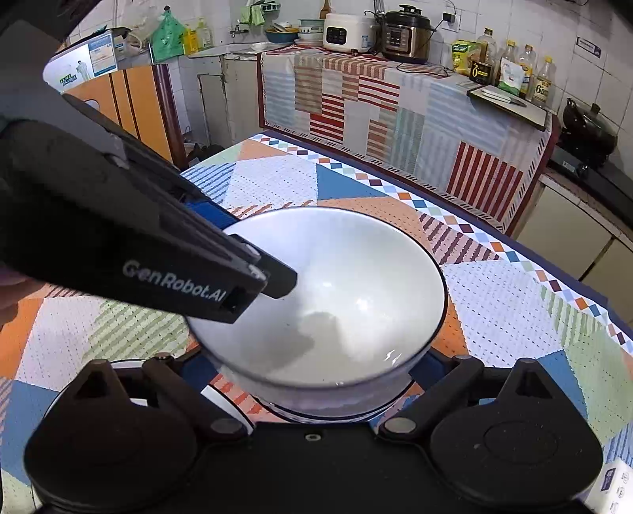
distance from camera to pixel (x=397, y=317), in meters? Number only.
0.135

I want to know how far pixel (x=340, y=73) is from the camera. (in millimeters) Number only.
1008

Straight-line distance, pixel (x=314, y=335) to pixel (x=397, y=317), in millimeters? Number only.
42

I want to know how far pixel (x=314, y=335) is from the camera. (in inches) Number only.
5.8

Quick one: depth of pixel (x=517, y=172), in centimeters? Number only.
79.0

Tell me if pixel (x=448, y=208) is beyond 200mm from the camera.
Yep

